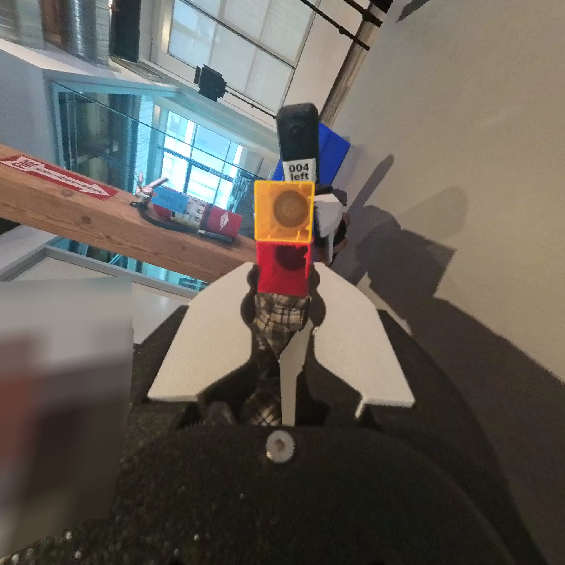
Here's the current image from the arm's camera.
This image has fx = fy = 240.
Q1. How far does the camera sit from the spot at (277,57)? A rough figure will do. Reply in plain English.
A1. Relative to the camera, the spot at (277,57) sits at a depth of 156 inches.

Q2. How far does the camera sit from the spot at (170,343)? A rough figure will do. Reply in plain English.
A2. Relative to the camera, the spot at (170,343) sits at a depth of 3 inches.

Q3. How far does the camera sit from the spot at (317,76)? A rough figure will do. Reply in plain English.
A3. Relative to the camera, the spot at (317,76) sits at a depth of 158 inches.

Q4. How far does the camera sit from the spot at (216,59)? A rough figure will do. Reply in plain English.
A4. Relative to the camera, the spot at (216,59) sits at a depth of 156 inches.

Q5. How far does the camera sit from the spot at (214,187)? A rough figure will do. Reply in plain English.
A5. Relative to the camera, the spot at (214,187) sits at a depth of 181 inches.

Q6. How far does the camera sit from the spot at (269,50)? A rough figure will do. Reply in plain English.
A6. Relative to the camera, the spot at (269,50) sits at a depth of 154 inches.

